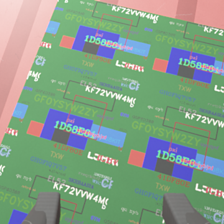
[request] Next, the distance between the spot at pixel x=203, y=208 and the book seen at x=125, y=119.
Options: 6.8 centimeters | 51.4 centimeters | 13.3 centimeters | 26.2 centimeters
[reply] 6.8 centimeters
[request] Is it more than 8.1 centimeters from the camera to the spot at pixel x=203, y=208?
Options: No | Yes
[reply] Yes
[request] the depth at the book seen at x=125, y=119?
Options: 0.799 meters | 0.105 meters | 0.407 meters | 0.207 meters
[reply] 0.207 meters
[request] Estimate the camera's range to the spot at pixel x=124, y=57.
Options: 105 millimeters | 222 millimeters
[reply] 222 millimeters
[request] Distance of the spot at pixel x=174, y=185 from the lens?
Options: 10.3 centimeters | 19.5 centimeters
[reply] 19.5 centimeters
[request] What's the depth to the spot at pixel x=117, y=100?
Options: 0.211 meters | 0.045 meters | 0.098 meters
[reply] 0.211 meters
